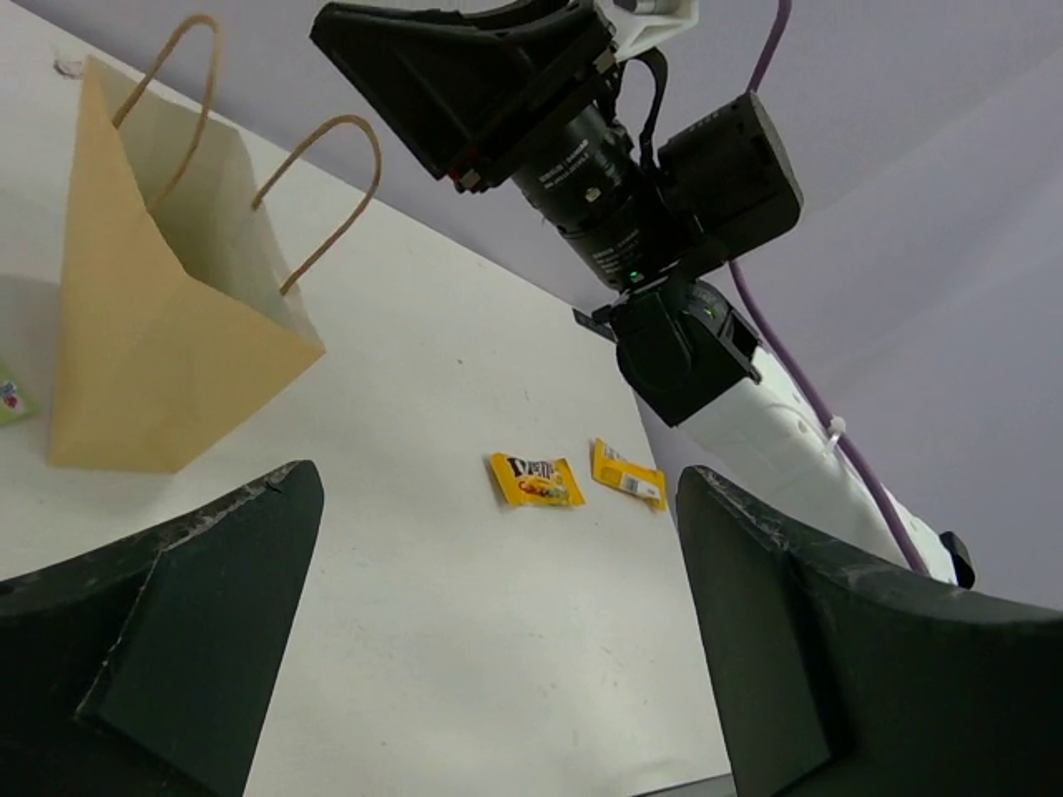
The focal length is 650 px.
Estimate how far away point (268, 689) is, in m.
0.121
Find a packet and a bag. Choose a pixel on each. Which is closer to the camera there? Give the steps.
Packet: pixel (543, 482), depth ~ 76.1 cm
Bag: pixel (183, 331), depth ~ 34.7 cm
Comparison: 34.7 < 76.1
Closer to the camera: bag
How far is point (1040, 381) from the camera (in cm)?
74.4
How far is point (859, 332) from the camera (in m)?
0.912
